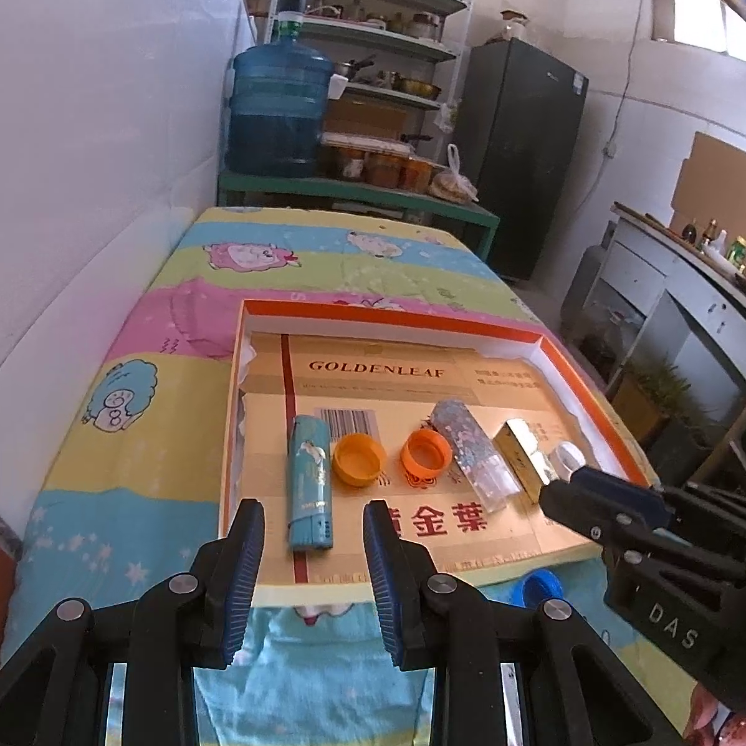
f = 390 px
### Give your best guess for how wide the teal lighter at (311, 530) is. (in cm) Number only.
2

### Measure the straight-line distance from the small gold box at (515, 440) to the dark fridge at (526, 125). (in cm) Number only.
212

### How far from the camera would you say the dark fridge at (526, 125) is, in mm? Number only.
1367

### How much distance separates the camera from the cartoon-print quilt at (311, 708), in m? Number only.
0.13

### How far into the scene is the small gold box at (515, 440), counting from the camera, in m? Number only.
0.24

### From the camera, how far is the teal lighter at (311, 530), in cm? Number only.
18

